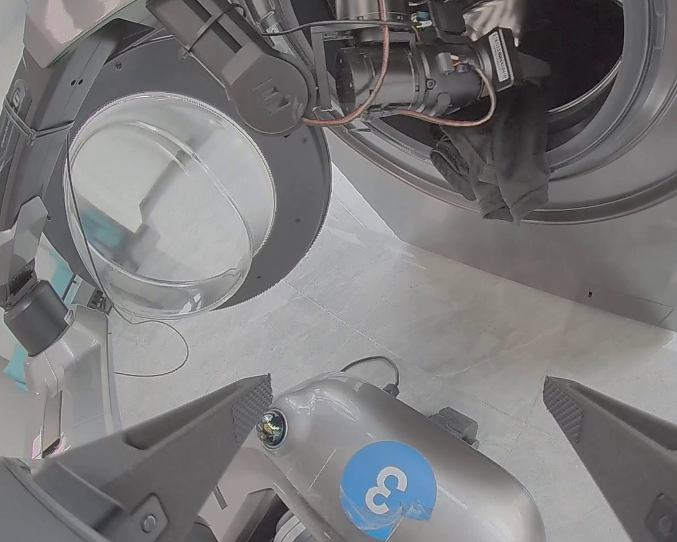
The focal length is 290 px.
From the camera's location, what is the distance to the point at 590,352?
354 millimetres

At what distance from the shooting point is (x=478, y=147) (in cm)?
25.2

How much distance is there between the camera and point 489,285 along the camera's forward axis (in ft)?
1.70

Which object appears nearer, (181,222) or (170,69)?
(170,69)

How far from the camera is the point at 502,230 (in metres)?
0.35

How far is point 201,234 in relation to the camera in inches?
16.40

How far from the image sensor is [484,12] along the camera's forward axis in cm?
32.2

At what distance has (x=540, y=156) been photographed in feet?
0.67

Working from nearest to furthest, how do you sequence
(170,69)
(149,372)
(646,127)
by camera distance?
1. (646,127)
2. (170,69)
3. (149,372)

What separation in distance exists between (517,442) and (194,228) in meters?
0.58

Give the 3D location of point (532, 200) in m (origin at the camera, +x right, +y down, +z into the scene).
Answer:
(0.162, -0.057, 0.206)

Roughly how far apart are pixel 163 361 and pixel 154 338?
0.20 meters

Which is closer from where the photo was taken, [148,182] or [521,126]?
[521,126]

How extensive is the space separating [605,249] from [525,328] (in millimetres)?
246

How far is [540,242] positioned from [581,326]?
20.5 centimetres

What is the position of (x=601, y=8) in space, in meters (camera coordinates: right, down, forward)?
(0.332, -0.343, 0.187)

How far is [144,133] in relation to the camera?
0.990ft

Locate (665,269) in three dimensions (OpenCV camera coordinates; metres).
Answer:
(0.329, 0.012, 0.185)

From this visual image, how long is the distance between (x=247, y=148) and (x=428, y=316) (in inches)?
17.66

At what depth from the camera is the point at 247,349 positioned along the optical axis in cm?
87.9

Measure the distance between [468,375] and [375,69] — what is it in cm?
49.2

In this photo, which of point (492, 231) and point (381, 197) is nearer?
point (492, 231)

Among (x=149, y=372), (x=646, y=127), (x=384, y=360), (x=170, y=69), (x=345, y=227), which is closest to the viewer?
(x=646, y=127)
